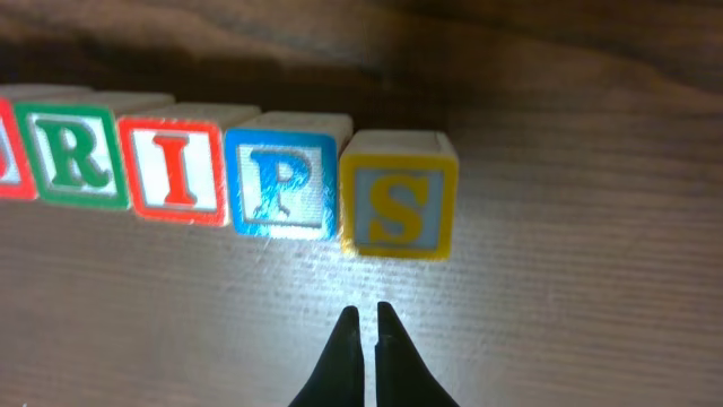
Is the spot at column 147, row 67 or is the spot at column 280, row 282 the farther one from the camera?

The spot at column 280, row 282

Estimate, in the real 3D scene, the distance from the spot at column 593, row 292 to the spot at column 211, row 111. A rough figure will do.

142 millimetres

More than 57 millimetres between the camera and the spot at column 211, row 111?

Yep

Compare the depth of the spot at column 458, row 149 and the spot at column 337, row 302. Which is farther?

The spot at column 337, row 302

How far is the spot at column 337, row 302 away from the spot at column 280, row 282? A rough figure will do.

24 millimetres

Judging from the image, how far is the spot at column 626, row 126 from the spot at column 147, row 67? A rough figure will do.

152 millimetres

